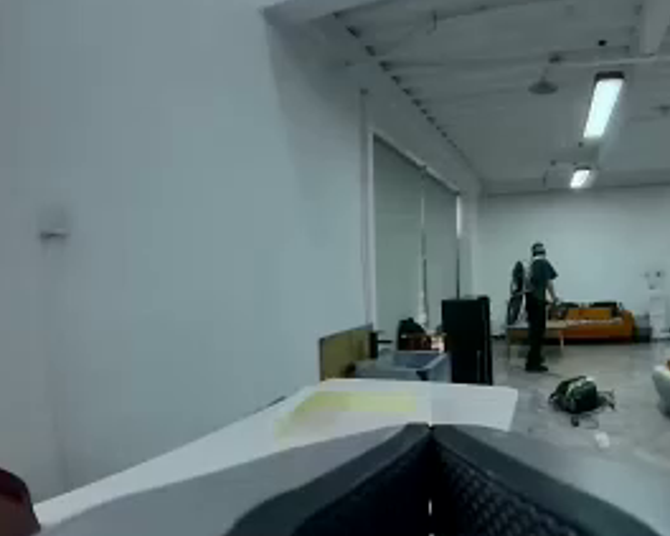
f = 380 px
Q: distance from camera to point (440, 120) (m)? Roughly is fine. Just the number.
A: 3.69
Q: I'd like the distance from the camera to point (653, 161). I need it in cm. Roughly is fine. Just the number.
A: 402
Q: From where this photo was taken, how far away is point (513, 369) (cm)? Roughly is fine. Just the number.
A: 443
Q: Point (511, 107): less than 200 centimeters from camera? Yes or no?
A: no
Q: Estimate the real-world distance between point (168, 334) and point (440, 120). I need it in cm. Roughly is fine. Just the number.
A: 336
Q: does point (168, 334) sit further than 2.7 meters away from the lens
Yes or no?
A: no
